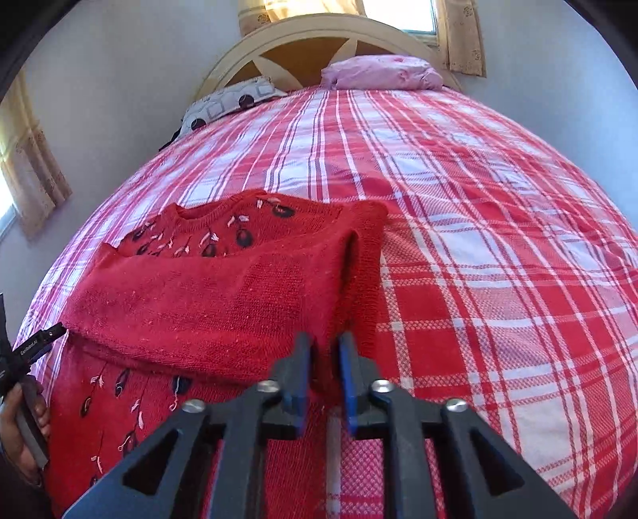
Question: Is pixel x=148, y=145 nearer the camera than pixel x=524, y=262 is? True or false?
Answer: False

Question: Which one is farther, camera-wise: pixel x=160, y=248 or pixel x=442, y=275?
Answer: Pixel x=160, y=248

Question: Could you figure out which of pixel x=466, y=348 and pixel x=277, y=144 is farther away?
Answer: Pixel x=277, y=144

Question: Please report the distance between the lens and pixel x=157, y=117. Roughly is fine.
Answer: Approx. 137 cm

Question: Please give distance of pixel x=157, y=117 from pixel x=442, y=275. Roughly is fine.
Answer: Approx. 229 cm

